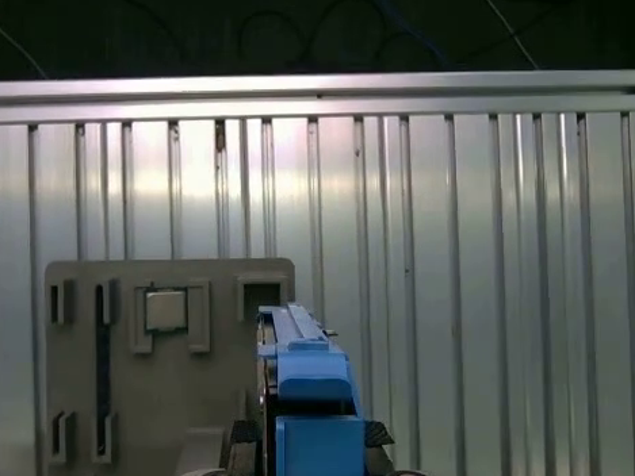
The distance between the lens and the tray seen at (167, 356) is 43.8 cm.
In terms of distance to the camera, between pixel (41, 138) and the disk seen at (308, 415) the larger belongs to pixel (41, 138).
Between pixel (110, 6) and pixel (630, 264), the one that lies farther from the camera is pixel (110, 6).
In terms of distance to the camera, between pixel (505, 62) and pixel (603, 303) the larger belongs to pixel (505, 62).
